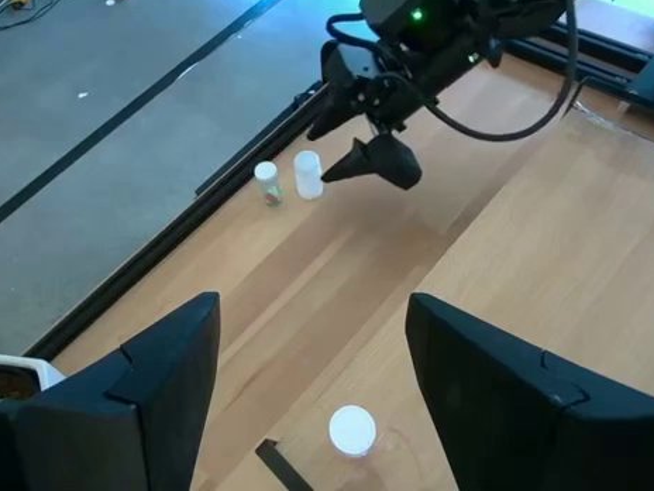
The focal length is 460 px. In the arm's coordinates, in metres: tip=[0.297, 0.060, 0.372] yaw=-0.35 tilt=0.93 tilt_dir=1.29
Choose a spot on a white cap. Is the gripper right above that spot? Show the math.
White cap: at (353, 425)
Spot straight below the gripper: (320, 459)
Offset right in the image: about 0.019 m
Offset up in the image: about 0.009 m
Image right, in the arm's axes = (cos(yaw), sin(yaw)) = (cos(-0.35), sin(-0.35)) = (0.939, -0.343)
Image up, in the arm's axes = (-sin(yaw), cos(yaw)) = (0.343, 0.939)
Move = offset right * image right + offset up * image up = 0.019 * (0.939, -0.343) + 0.009 * (0.343, 0.939) = (0.021, 0.002) m
Target = tip + move = (0.297, 0.060) + (0.021, 0.002) = (0.318, 0.062) m
Length of the move = sqrt(0.021^2 + 0.002^2) = 0.021 m
Lined up (within 0.02 m)? 0.021 >= 0.02, so no
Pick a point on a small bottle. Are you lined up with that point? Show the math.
Small bottle: at (309, 168)
Spot straight below the gripper: (320, 459)
Offset right in the image: about 0.005 m (measured in the arm's xy plane; from this camera angle, the point appears left of the landing spot)
Offset up in the image: about 0.325 m
Image right, in the arm's axes = (cos(yaw), sin(yaw)) = (cos(-0.35), sin(-0.35)) = (0.939, -0.343)
Image up, in the arm's axes = (-sin(yaw), cos(yaw)) = (0.343, 0.939)
Move = offset right * image right + offset up * image up = 0.005 * (0.939, -0.343) + 0.325 * (0.343, 0.939) = (0.116, 0.303) m
Target = tip + move = (0.297, 0.060) + (0.116, 0.303) = (0.413, 0.363) m
Length of the move = sqrt(0.116^2 + 0.303^2) = 0.324 m
Lined up (within 0.02 m)? 0.324 >= 0.02, so no
